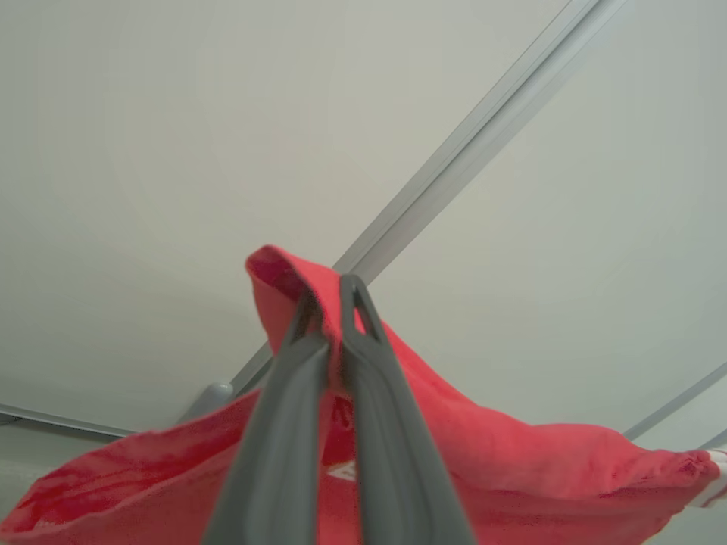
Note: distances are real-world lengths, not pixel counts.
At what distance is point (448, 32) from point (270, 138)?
21.1cm

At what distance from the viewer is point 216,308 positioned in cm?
47.1

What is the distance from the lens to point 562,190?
0.524 m

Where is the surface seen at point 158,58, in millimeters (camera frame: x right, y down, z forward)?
(-185, -193, 313)

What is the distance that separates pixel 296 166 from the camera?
0.401 meters

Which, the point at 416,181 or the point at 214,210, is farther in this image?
the point at 416,181

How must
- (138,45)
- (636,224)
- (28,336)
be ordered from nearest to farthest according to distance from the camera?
(138,45) → (28,336) → (636,224)

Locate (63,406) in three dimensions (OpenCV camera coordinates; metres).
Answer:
(-0.422, 0.189, 0.489)

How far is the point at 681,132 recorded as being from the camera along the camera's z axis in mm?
525

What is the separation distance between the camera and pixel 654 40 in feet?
1.423

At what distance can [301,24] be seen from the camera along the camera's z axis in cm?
33.1

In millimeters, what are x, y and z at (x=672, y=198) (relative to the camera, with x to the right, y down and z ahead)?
(489, -117, 594)

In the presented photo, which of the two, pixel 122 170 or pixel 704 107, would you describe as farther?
pixel 704 107

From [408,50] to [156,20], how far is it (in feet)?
0.773

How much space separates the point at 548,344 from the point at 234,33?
711 millimetres

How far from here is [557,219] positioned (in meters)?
0.552

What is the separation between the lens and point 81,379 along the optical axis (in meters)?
0.474

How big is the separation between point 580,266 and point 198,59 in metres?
0.619

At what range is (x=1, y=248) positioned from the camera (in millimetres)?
358

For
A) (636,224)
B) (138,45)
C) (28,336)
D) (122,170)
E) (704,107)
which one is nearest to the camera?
(138,45)

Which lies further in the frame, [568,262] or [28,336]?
[568,262]

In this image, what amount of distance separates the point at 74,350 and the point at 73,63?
0.343 m

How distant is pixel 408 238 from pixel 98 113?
369 millimetres
